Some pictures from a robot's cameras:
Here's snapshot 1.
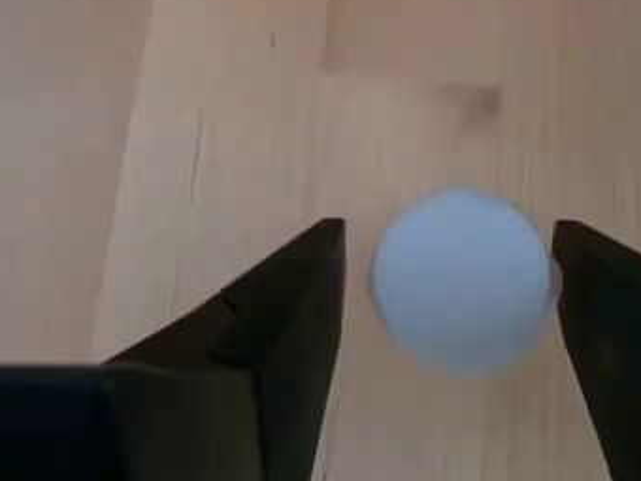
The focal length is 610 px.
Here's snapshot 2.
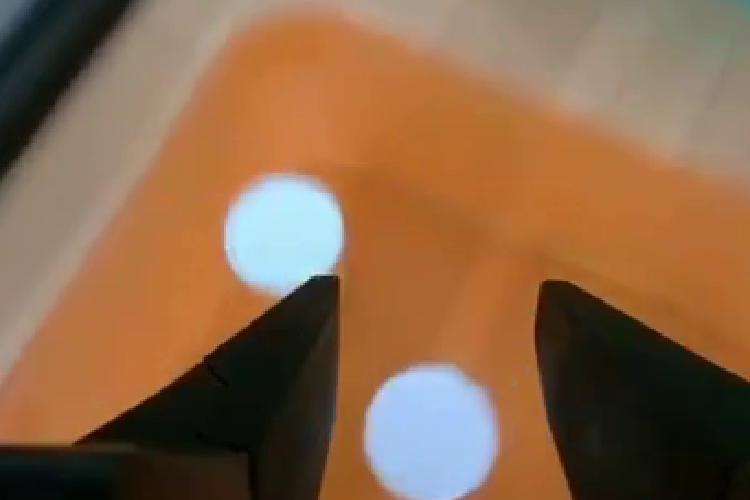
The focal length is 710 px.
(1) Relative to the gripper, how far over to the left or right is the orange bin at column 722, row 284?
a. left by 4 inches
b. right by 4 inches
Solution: b
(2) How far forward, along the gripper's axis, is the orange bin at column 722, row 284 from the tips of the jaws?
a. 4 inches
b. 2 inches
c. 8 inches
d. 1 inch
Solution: a
